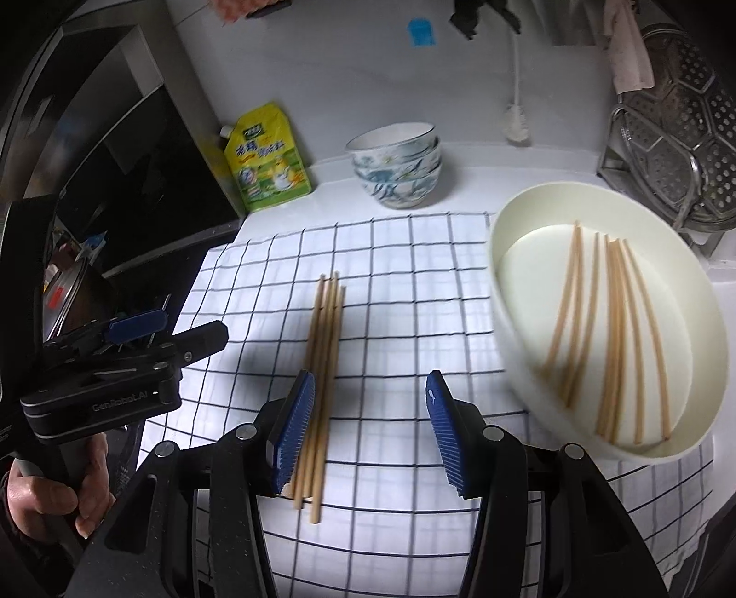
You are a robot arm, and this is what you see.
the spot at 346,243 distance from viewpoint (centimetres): 34
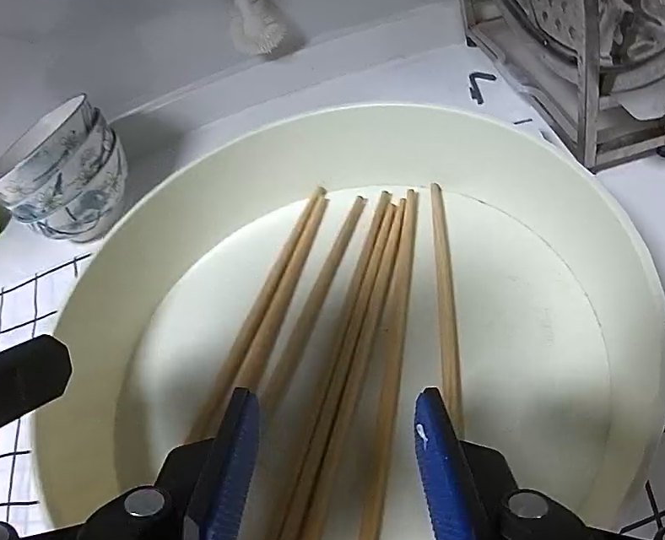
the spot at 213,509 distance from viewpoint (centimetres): 7
